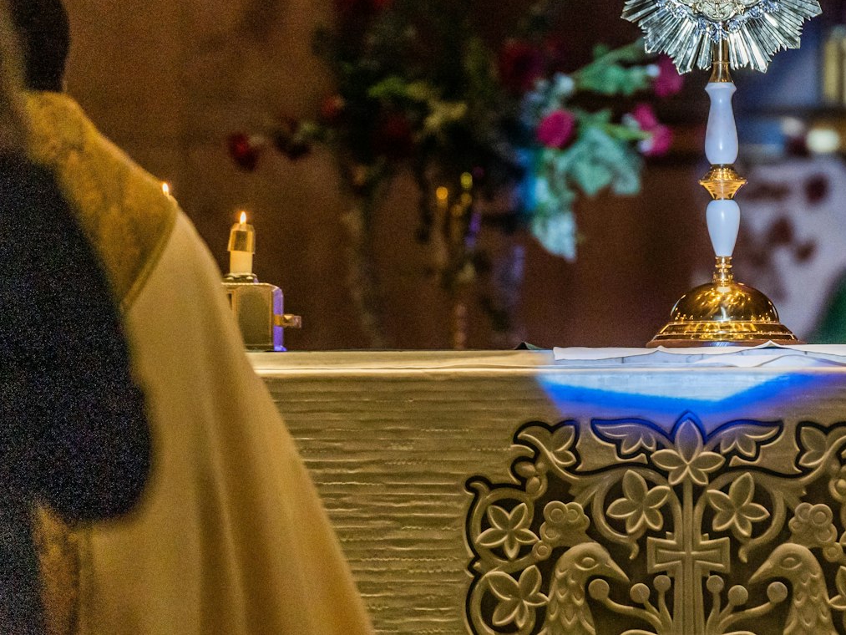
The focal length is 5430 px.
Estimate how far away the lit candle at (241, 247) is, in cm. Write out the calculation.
Opposite edges: (241, 211), (241, 275)
Actual span: about 10.4 cm
Apparent span = 275 - 211 = 64 px
Depth = focal length * actual span / apparent span = 5430 * 10.4 / 64 = 882.4 cm
